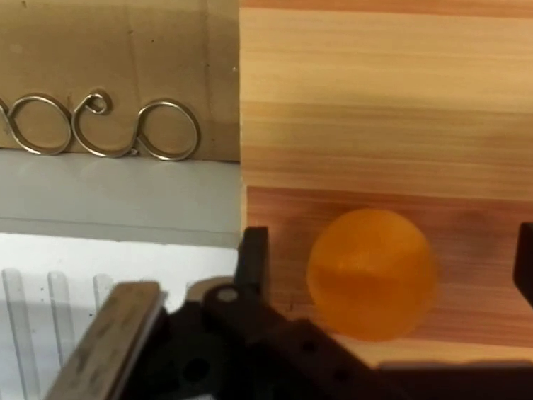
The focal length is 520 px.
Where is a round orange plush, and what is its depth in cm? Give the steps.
Location: (374, 274)
Edge pixels: (371, 208), (371, 341)
Size in the image = 341 - 208 = 133 px
Actual size: about 5.1 cm
Depth = focal length * actual size / size in the image = 520 * 5.1 / 133 = 19.9 cm
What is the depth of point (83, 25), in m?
0.272
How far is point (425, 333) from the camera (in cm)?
22.7
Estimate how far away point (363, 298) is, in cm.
19.3
